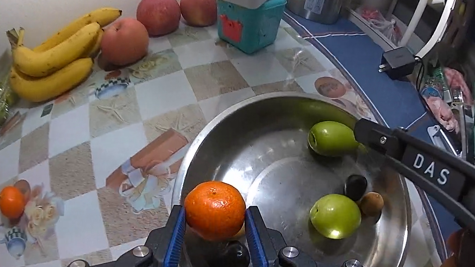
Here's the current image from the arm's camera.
<question>Width of the glossy orange tangerine please. (in mm) Digits only.</question>
<answer>33</answer>
<question>Which is closest to the camera between the wall rest yellow bananas and the glossy orange tangerine?</question>
<answer>glossy orange tangerine</answer>
<question>Estimate depth: the tablecloth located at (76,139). (in mm) Digits only.</question>
<answer>219</answer>
